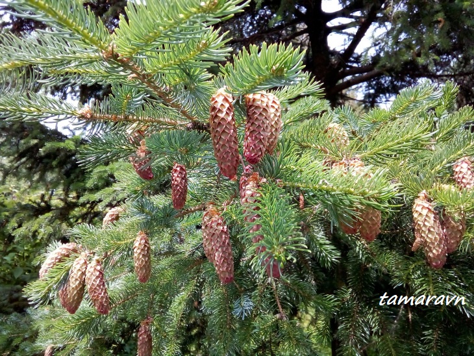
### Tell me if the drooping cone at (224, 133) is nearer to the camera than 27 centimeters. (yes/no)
no

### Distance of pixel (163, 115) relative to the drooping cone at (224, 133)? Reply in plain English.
The estimated distance from pixel (163, 115) to the drooping cone at (224, 133) is 10.3 centimeters.

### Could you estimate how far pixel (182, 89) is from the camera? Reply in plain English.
In this image, the depth of pixel (182, 89) is roughly 38.2 centimeters.

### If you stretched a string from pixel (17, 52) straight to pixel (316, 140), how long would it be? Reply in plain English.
The actual distance between pixel (17, 52) and pixel (316, 140) is close to 29.0 centimeters.

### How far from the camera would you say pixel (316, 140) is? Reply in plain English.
From the viewpoint of this photo, pixel (316, 140) is 45.5 centimeters away.

